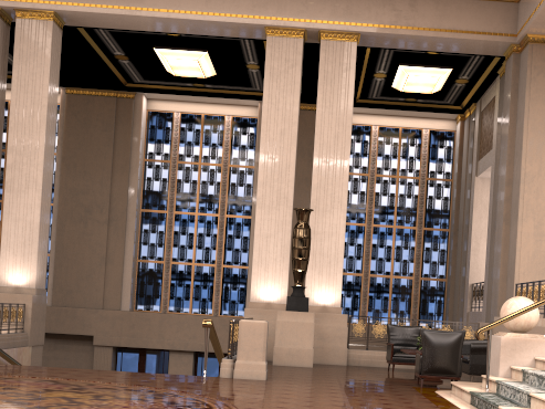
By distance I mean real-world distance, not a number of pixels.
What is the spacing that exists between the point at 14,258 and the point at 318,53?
24.3ft

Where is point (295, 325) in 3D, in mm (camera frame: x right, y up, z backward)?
(402, -2105, -16864)

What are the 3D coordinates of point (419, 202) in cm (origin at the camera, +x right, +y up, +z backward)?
(393, 5, -2595)

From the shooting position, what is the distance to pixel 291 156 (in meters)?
18.8

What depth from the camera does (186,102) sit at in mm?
26487

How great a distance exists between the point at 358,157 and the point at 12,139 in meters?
10.1

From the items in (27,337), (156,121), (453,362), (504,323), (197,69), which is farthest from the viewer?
(156,121)

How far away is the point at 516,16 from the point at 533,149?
2.71 meters

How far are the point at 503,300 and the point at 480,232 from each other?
5.08 metres

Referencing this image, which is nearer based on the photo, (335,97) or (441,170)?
(335,97)

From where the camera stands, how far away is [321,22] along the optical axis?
18888mm

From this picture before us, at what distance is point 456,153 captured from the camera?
25.9m

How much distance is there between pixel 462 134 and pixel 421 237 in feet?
9.50

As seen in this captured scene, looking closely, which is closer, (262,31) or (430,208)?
(262,31)

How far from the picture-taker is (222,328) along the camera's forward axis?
2484 cm

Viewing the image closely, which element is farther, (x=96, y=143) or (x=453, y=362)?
(x=96, y=143)

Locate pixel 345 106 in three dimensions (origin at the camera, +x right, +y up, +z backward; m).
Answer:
(1.41, 1.86, -18.87)

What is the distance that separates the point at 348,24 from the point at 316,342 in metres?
6.05

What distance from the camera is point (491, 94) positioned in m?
22.3

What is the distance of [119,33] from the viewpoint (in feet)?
69.0

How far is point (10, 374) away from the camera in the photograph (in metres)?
11.8

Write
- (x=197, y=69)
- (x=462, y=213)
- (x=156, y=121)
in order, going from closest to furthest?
(x=197, y=69), (x=462, y=213), (x=156, y=121)

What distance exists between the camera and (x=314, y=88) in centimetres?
2393
